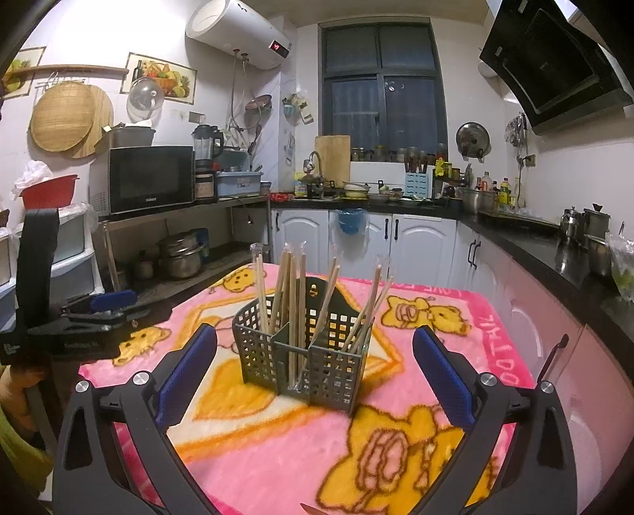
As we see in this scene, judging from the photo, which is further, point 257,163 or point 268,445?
point 257,163

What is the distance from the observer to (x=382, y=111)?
5.957 feet

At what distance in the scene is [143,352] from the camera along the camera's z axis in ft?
1.20

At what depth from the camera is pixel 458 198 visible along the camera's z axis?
1.43m

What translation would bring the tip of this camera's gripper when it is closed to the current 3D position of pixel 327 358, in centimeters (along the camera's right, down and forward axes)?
(1.3, 7.6, 13.4)

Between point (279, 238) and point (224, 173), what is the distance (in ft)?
2.08

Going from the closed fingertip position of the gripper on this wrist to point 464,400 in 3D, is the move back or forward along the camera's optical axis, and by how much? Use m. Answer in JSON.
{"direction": "back", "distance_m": 0.069}

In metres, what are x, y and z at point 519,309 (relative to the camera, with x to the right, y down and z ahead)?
(0.517, 0.124, 0.443)

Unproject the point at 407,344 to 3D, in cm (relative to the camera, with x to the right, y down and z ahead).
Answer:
(17.6, 15.9, 41.8)

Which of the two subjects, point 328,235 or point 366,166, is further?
point 366,166

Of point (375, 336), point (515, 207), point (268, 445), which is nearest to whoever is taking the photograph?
point (268, 445)

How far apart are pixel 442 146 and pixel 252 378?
205.9cm

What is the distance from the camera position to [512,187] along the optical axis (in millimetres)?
1242

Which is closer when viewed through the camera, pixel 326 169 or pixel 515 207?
pixel 515 207

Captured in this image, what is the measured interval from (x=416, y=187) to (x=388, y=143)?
48.7 cm

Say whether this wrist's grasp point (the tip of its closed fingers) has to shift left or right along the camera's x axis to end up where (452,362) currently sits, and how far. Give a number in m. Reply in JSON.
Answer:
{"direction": "right", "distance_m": 0.053}

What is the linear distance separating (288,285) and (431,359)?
257 mm

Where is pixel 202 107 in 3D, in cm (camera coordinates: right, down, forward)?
(-78.2, -106.3, 132.0)

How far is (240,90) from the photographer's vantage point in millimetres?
1585

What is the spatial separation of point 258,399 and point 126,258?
1.21 meters

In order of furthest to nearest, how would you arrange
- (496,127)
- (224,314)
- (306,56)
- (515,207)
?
(306,56) > (496,127) > (515,207) > (224,314)

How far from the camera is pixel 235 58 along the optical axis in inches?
55.44

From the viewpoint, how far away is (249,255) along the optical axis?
59.55 inches

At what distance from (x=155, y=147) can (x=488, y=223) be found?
54.68 inches

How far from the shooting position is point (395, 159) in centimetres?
183.8

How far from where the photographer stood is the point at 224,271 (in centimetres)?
135.7

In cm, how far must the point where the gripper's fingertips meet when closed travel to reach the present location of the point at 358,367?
15.5
